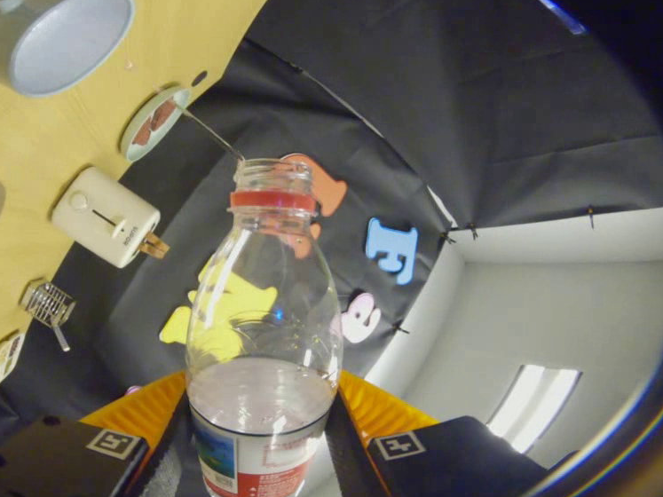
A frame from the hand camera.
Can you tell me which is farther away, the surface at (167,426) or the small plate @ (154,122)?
The small plate @ (154,122).
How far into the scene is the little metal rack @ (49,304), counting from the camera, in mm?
Approx. 348 mm.
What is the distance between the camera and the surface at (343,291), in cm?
Approx. 119.0 cm.
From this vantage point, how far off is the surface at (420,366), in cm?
Approx. 194.4 cm.
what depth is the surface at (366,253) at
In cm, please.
Approx. 123.5 cm.
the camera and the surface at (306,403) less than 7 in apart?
Yes.
